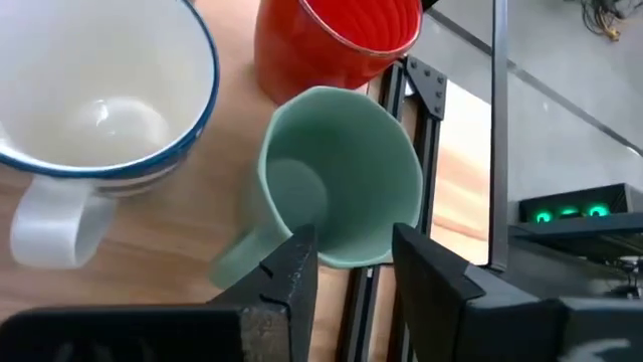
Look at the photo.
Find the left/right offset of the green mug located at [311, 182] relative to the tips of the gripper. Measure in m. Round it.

0.02 m to the left

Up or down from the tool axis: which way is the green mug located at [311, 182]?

down

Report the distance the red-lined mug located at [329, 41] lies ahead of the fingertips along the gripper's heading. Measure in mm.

about 80 mm

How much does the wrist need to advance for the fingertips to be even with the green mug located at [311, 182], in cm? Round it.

about 14 cm

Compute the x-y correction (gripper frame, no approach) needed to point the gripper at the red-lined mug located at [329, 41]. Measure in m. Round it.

0.01 m to the left and 0.06 m up

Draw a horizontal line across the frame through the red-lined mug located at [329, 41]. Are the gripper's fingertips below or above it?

below

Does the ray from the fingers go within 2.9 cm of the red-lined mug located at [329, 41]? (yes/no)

no

